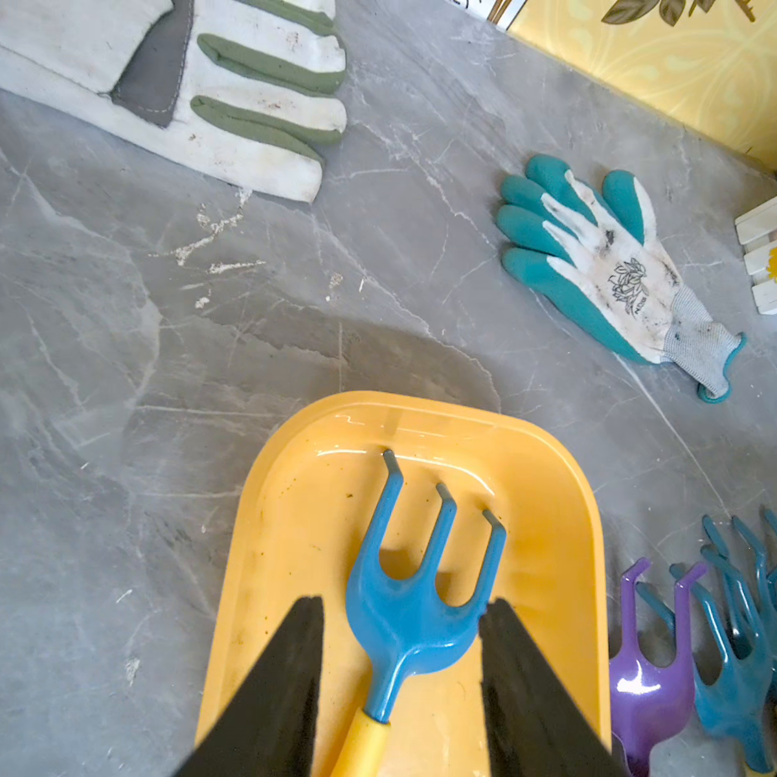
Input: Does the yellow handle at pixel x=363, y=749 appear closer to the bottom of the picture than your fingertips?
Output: Yes.
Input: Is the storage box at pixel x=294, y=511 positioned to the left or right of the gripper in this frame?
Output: Easy: left.
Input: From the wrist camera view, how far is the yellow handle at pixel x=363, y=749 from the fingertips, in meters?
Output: 0.143 meters in a straight line.
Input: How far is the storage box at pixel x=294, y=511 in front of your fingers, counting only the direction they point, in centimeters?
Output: 10.8 centimeters from the fingertips.
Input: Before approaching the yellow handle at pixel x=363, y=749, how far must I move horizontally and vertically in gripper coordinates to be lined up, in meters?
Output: It's 0.014 meters left and 0.137 meters down in the gripper's frame.
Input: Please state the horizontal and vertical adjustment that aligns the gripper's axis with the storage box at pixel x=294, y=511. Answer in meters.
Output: The sideways and vertical offset from the gripper's axis to the storage box at pixel x=294, y=511 is 0.052 meters left and 0.071 meters down.
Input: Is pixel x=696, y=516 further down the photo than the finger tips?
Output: No.
